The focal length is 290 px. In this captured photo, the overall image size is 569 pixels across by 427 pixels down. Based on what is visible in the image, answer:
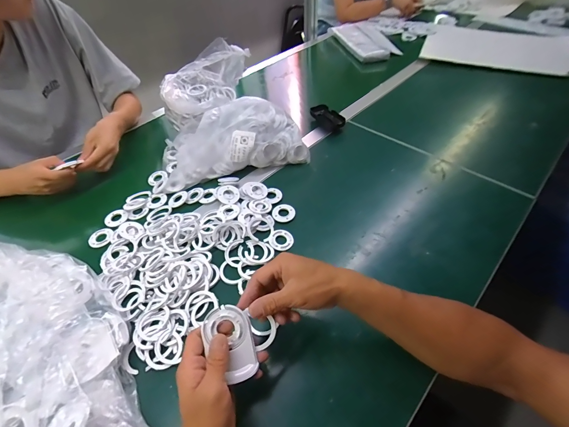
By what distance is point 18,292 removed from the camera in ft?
1.276

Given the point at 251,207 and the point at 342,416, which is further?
the point at 251,207

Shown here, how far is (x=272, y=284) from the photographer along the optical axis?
37.9 centimetres

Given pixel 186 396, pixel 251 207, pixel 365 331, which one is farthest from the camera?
pixel 251 207

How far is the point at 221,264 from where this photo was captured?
496 millimetres

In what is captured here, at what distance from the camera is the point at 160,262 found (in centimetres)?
49.0

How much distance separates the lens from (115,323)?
1.348 ft

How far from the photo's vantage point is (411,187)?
597mm

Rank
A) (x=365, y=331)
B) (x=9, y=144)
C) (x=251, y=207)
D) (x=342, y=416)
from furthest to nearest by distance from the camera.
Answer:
(x=9, y=144) > (x=251, y=207) > (x=365, y=331) > (x=342, y=416)

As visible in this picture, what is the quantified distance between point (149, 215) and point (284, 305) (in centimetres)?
37.9

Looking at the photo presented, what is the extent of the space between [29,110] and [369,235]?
0.838 meters

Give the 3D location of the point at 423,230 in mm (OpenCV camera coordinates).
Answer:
(253, 31, 523)

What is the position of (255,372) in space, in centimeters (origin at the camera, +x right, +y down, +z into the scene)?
(-3.4, 18.6, 33.6)

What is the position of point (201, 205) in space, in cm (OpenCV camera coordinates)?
(-17.2, -1.6, 59.6)

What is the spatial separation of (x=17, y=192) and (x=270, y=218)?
1.759 ft

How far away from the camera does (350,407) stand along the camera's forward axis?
35.5 cm

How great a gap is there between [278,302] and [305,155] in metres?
0.408

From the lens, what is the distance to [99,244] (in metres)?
0.551

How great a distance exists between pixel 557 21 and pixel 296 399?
69.98 inches

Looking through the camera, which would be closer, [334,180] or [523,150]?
[334,180]

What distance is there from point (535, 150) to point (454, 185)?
33.5cm

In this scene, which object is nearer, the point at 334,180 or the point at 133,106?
the point at 334,180

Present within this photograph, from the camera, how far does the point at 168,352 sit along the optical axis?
406 mm
